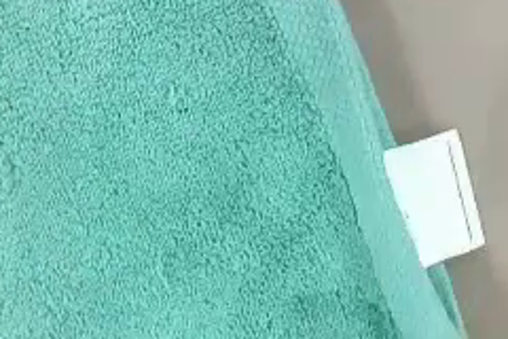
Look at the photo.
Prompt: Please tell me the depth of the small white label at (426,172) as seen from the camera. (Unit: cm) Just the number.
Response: 19.1

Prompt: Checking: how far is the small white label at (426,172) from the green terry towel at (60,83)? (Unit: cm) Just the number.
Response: 9.8

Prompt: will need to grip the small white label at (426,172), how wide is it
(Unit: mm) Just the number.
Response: 19

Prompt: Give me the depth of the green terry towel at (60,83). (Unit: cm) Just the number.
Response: 19.5

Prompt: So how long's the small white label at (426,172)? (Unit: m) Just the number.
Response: 0.031

